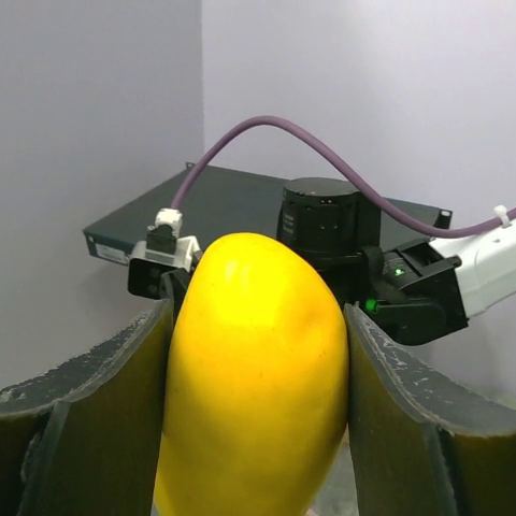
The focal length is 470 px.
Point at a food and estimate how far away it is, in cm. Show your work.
Pixel: (258, 354)
Edge pixels: (168, 370), (347, 388)
Apparent size = √((347 - 168)² + (388 - 370)²) = 180 px
True size ≈ 4.7 cm
Distance = focal length × true size / apparent size = 470 × 4.7 / 180 = 12.3 cm
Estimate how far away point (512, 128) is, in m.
0.686
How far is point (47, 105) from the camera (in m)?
0.636
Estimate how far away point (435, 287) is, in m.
0.359
